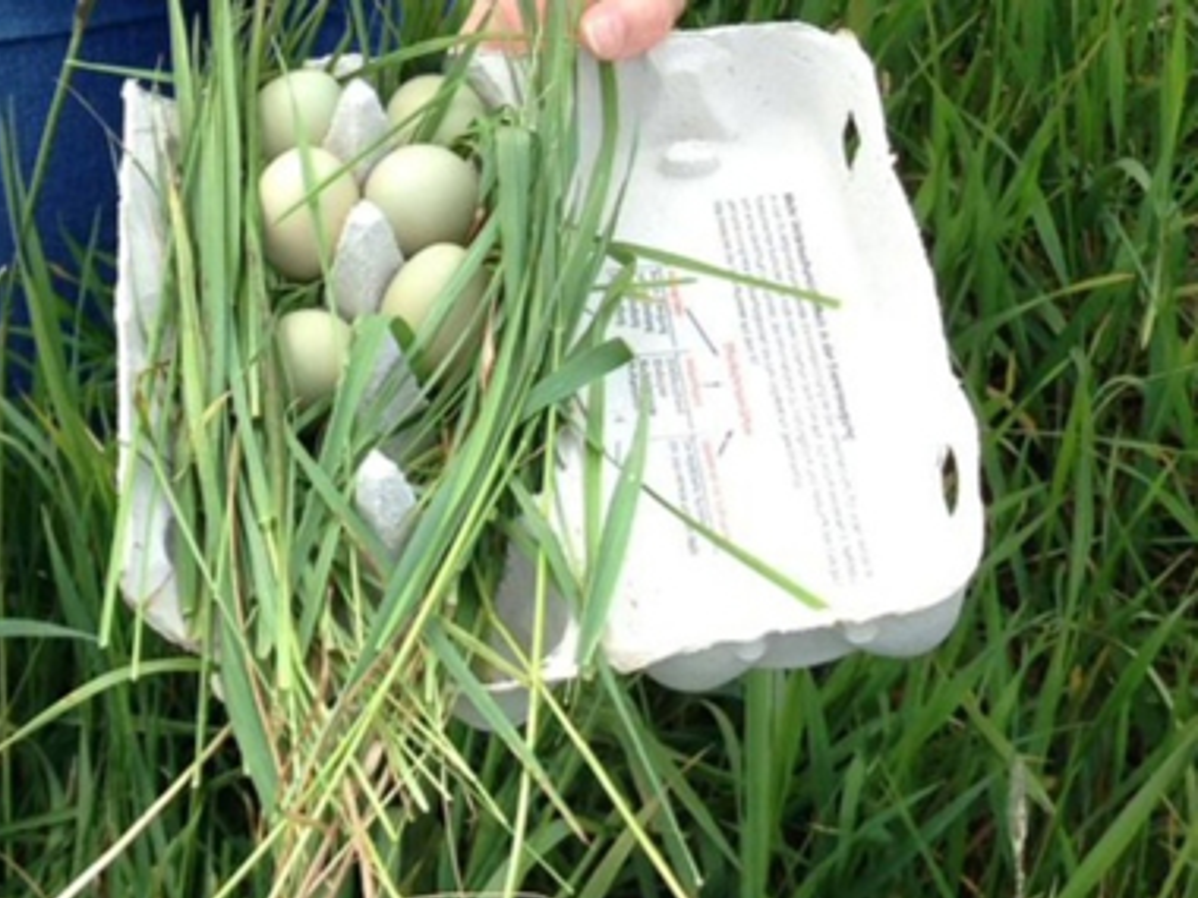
distance from the pale green egg at (430, 297) to the egg at (304, 209) (mm)?
Best guess: 49 millimetres.
Length of the straight line joining the surface at (840, 568) and the cluster of eggs at (389, 190) (mm)?
About 173 millimetres.
distance camera the surface at (206, 549)
In mm, please.
Close to 1054 millimetres.
Give the 3D distance separating the surface at (206, 549) and the egg carton at (717, 373). In mm, please.
It comes to 162 millimetres.
camera to the cluster of eggs distance pls
In mm, please.
Around 1102 millimetres.
Find the depth of the egg at (304, 209). In mm, please.
Its depth is about 1104 millimetres.
Report the depth value at the egg carton at (717, 373). In mm, please.
Roughly 1106 millimetres from the viewpoint.
